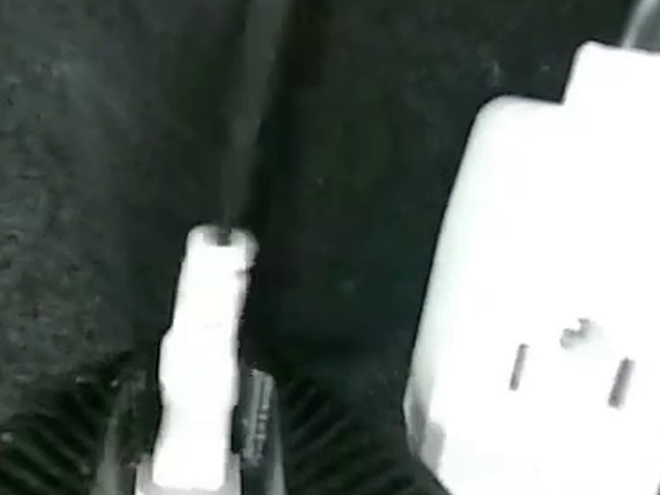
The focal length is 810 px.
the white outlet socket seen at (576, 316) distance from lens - 98 millimetres
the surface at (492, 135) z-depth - 95 millimetres
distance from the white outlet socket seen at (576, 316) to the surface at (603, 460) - 20 millimetres
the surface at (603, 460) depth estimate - 104 millimetres
